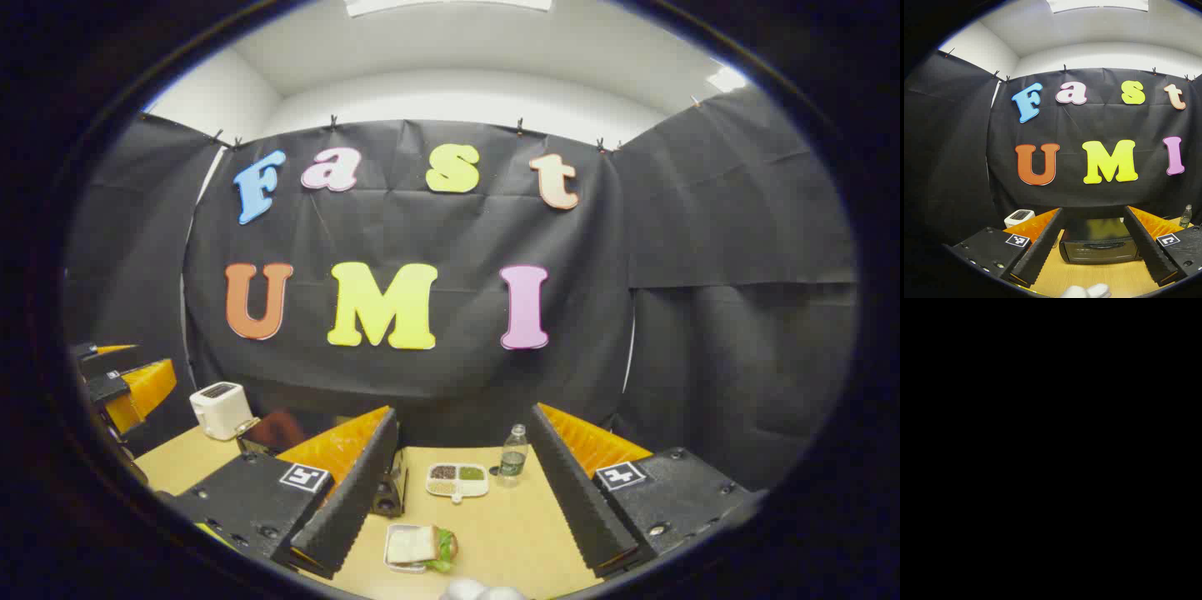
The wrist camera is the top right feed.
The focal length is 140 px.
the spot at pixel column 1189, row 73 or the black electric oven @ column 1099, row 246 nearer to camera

It's the black electric oven @ column 1099, row 246.

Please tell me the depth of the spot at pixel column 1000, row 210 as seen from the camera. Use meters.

That's 0.825 meters.

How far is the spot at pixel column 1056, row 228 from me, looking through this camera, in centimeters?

I'd estimate 11.4 centimeters.

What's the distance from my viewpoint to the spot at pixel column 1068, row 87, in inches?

It's 34.4 inches away.

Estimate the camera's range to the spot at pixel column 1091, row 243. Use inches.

11.7 inches.

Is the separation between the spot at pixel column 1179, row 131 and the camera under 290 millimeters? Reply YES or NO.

NO.

